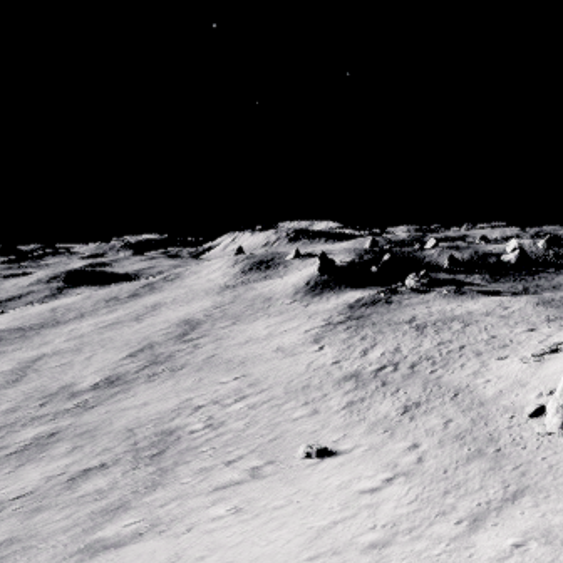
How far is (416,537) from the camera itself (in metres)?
14.9

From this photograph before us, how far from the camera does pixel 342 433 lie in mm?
26749

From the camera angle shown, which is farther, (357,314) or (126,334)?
(126,334)

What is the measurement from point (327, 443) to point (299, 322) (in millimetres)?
32773

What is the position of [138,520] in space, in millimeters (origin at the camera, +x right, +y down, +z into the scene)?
(-5620, 9429, 19667)

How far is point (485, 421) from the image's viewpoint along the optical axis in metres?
24.6

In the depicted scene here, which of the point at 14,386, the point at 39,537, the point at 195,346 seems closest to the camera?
the point at 39,537

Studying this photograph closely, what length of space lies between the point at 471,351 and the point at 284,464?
18.3 metres

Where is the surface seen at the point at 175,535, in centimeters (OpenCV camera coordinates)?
(-372, 892, 1762)

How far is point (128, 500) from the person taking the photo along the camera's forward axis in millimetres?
22331

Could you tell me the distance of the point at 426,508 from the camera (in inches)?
663

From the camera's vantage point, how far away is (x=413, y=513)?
16606 mm

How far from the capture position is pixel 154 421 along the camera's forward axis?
3425 cm

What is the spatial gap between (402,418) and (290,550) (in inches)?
526

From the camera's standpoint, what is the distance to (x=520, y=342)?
3729cm

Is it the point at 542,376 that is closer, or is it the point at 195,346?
the point at 542,376

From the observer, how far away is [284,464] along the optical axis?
78.4 feet

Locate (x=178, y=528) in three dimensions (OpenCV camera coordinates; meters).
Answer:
(-3.72, 8.97, 18.23)

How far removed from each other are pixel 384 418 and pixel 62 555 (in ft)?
54.9

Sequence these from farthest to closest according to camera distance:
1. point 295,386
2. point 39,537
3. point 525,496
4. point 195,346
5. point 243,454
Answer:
point 195,346, point 295,386, point 243,454, point 39,537, point 525,496

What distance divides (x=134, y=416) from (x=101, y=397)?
6.43m

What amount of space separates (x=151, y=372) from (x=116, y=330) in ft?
88.5
